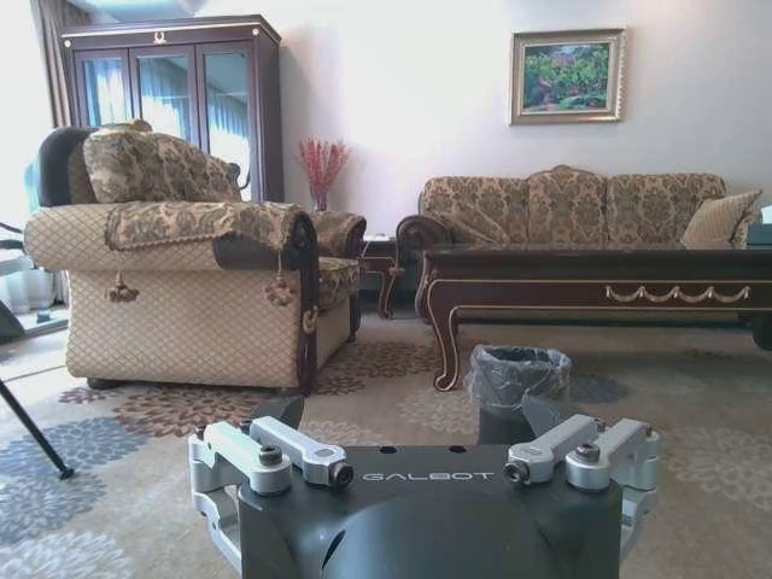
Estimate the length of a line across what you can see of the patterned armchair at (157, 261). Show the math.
Real span ≈ 116.8 cm
Endpoints: (29, 254), (359, 274)
Span in pixels = sqrt((359 - 29)^2 + (274 - 254)^2) = 331 px
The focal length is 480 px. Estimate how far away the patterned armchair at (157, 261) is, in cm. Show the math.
Distance = focal length * real span / span in pixels = 480 * 116.8 / 331 = 169.4 cm
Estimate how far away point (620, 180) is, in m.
3.272
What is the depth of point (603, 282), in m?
1.603
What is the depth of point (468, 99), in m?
3.581
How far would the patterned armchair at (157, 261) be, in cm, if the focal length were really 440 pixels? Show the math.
Distance = focal length * real span / span in pixels = 440 * 116.8 / 331 = 155.3 cm
